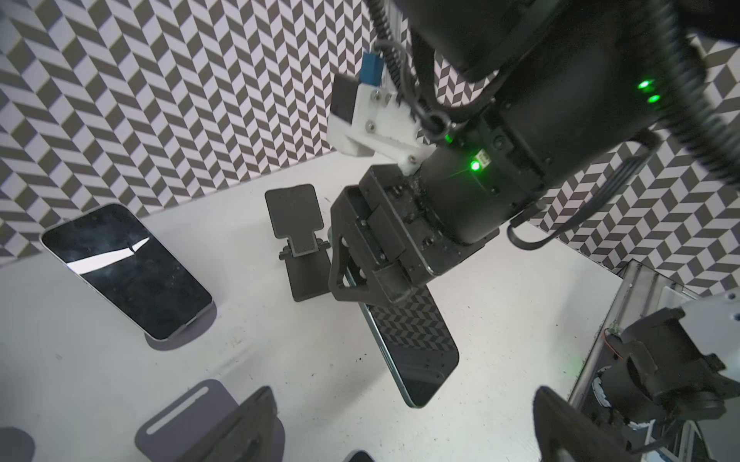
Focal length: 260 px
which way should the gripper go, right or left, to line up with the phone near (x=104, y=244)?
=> left
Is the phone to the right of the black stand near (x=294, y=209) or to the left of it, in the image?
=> left
